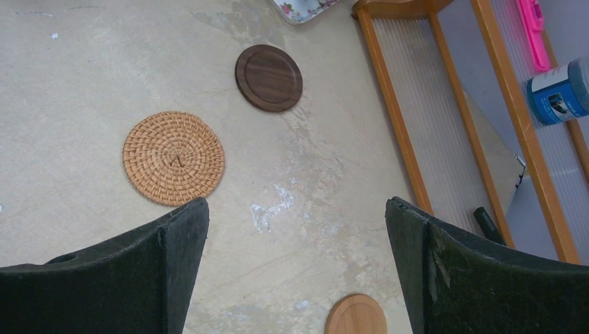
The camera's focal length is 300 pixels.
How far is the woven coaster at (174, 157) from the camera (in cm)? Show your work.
Real size ≈ 9.6 cm
Edges: (126, 173), (219, 142)
Size in pixels = √((219 - 126)² + (173 - 142)²) = 98 px
Distance = focal length · real size / size in pixels = 300 · 9.6 / 98 = 29.4 cm
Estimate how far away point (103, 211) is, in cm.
27.7
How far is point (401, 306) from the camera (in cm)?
41.1
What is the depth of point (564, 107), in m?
0.337
